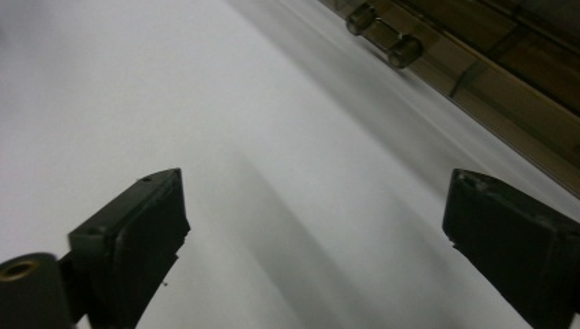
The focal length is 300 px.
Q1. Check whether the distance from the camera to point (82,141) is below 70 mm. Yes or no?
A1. no

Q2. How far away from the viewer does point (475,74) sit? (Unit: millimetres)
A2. 124 mm

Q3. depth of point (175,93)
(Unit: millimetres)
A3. 162 mm

